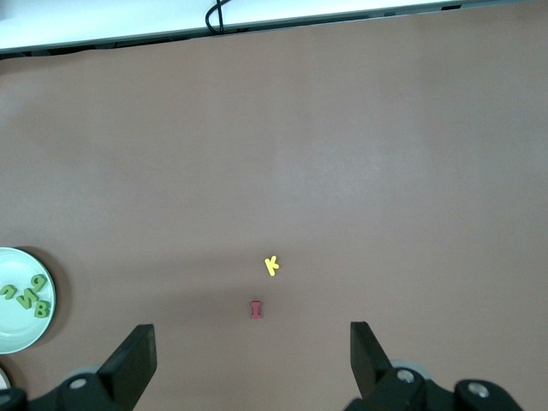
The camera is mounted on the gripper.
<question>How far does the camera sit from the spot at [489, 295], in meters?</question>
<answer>0.570 meters</answer>
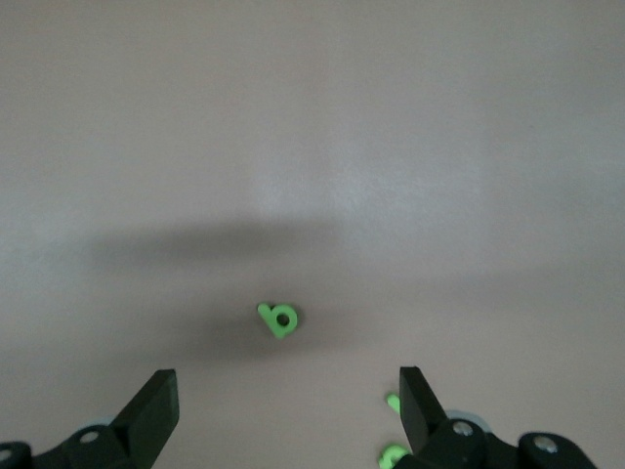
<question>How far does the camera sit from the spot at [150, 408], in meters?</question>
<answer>0.124 meters</answer>
